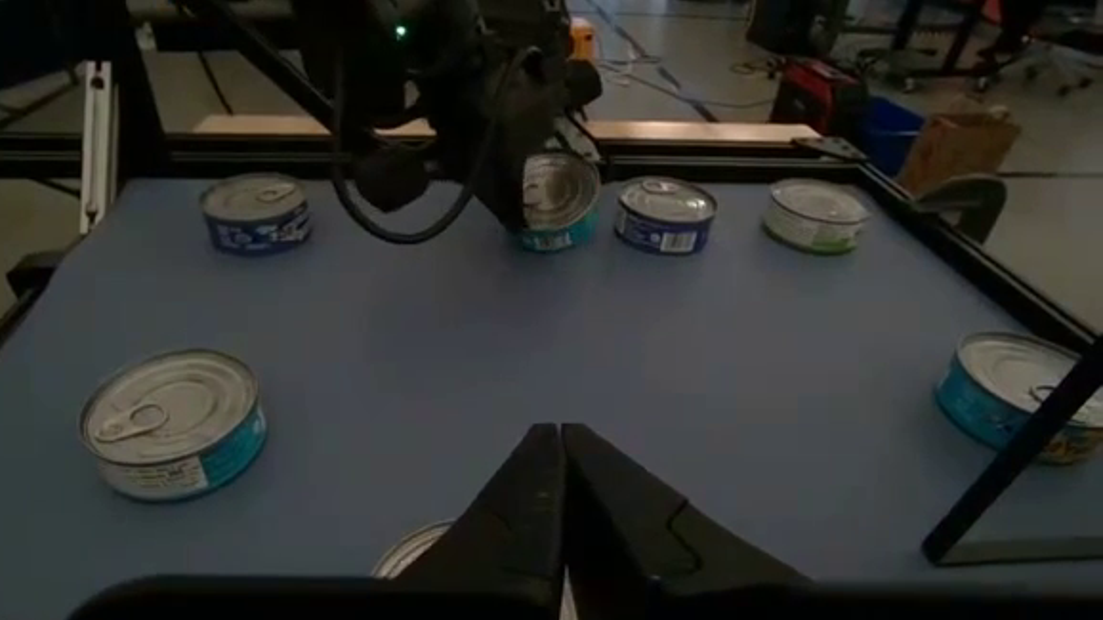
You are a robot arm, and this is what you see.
Suppose a sheet of paper hides the photo's left half. Would most of the blue-sided tin at column 172, row 416 be hidden?
Answer: Yes
If the arm reached for the image centre instead of the blue-sided tin at column 172, row 416, which way would it need to shift to reach the blue-sided tin at column 172, row 416, right or left?
Answer: Left
